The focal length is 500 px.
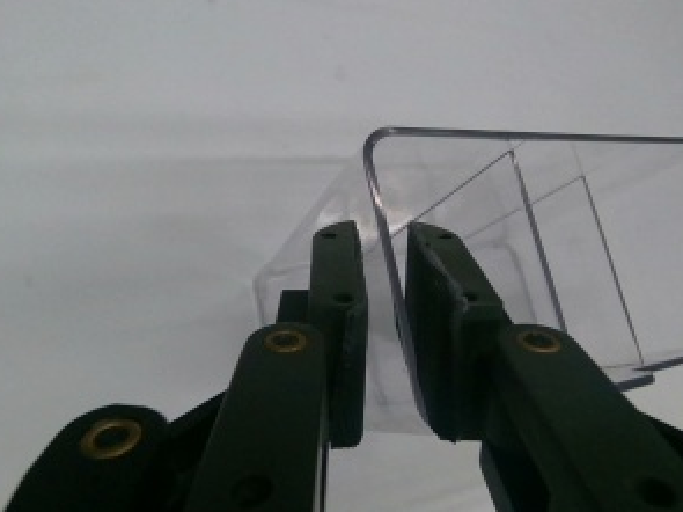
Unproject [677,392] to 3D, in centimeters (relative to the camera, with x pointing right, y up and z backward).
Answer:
(17.2, -7.0, -25.2)

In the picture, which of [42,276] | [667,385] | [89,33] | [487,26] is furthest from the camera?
[487,26]

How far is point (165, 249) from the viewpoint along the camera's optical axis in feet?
0.596

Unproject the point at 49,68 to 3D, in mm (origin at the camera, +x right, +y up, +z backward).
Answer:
(-107, 69, -185)

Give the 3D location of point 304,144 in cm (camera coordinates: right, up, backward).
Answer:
(-1.5, 4.7, -21.3)

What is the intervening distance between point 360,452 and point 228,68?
0.533ft

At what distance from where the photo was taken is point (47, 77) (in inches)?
7.22

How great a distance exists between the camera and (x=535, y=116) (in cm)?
27.1

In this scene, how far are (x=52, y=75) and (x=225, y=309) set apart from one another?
10.6 centimetres

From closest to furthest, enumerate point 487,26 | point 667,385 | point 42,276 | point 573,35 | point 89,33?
point 42,276, point 89,33, point 667,385, point 487,26, point 573,35

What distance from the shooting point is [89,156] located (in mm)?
181

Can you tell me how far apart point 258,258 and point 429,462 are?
0.339 ft

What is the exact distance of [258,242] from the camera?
195mm

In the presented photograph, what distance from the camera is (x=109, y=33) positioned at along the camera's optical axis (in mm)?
196

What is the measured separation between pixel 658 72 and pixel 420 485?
1.009 feet

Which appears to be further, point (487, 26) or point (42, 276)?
point (487, 26)

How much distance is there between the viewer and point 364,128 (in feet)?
0.743

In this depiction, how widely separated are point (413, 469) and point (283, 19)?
199 millimetres

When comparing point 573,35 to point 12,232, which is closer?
point 12,232

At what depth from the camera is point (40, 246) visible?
16.7 cm

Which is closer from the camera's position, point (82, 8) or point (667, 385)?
point (82, 8)

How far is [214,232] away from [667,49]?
1.105ft

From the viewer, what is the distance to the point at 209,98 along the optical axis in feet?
0.669
